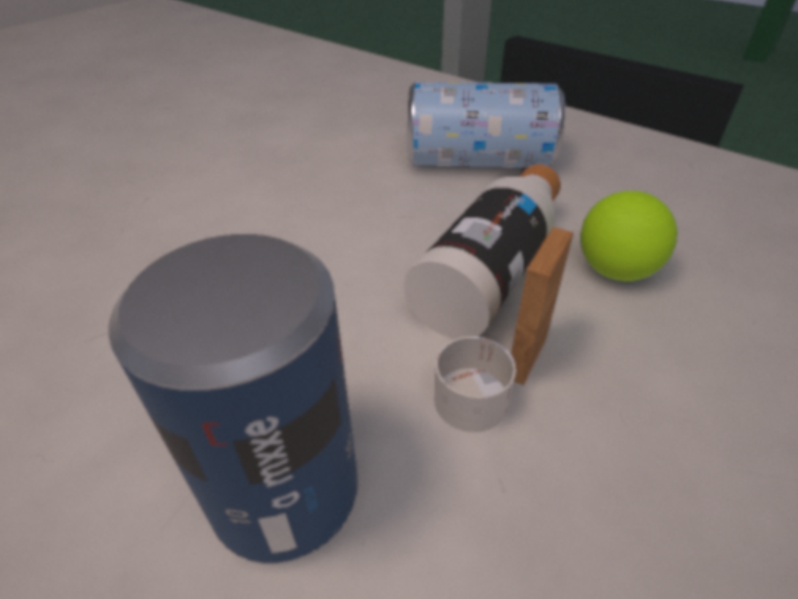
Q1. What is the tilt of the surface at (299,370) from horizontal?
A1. approximately 90 deg

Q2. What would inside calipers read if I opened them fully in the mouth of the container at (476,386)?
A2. approximately 3.7 centimeters

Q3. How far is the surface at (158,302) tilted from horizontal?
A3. approximately 0 deg

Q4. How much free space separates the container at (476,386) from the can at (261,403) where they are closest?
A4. approximately 4.9 centimeters

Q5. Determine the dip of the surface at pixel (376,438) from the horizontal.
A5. approximately 0 deg

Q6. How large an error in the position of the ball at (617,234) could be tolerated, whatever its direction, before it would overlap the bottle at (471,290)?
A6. approximately 1.7 centimeters

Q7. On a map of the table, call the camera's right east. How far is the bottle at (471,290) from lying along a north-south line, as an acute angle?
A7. approximately 32 deg

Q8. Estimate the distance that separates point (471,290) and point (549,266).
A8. approximately 5.2 centimeters

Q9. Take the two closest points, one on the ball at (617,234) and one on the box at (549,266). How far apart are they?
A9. approximately 5.9 centimeters

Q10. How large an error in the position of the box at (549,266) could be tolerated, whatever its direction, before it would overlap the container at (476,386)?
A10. approximately 0.5 centimeters

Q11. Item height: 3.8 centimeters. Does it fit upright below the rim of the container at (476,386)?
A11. no

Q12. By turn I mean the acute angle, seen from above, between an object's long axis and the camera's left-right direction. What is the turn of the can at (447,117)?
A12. approximately 4 deg

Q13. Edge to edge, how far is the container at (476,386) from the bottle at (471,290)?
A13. approximately 1.5 centimeters

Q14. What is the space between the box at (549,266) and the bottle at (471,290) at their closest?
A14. approximately 1.7 centimeters

